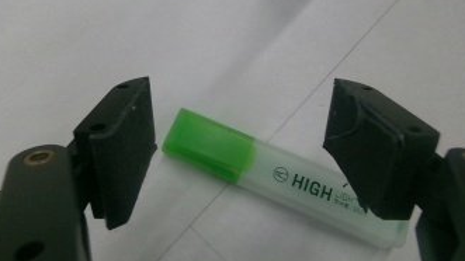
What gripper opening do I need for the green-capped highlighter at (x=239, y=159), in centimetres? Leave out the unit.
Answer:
2.3
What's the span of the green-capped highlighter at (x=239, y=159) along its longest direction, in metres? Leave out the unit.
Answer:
0.119
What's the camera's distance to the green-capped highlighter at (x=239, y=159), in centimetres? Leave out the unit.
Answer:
14.2
